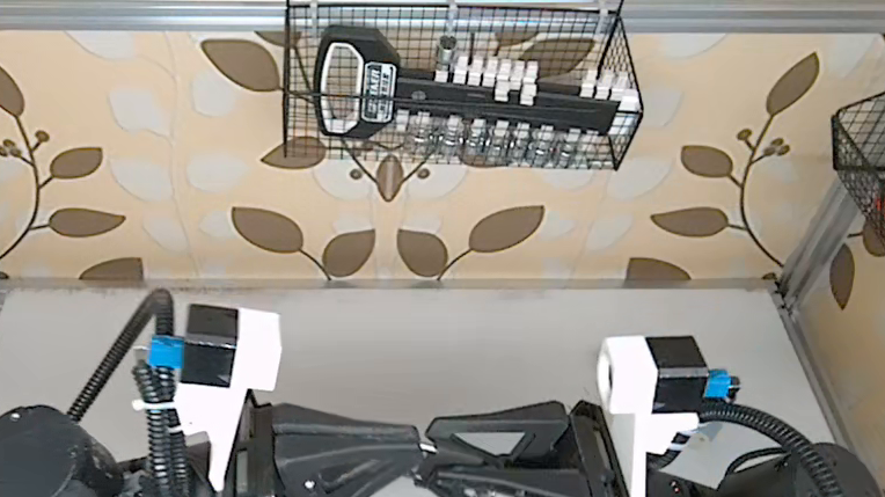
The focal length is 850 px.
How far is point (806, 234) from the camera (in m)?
1.19
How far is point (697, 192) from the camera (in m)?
1.13
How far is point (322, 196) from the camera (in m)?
1.14
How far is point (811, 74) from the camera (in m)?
1.01
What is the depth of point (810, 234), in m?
1.18
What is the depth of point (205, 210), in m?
1.17
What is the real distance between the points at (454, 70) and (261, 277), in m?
0.51
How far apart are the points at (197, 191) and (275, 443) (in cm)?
75.6
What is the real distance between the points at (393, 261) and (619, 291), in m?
0.34
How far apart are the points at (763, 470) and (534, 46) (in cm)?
67.0
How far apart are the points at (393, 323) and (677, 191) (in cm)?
41.9
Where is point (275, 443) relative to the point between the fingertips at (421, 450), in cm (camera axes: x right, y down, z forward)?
-8.0, -0.5, -1.8
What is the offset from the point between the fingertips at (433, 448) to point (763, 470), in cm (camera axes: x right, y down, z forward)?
17.0, 0.9, -2.6
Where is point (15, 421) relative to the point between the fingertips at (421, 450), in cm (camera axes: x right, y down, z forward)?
-20.3, -1.9, -5.7
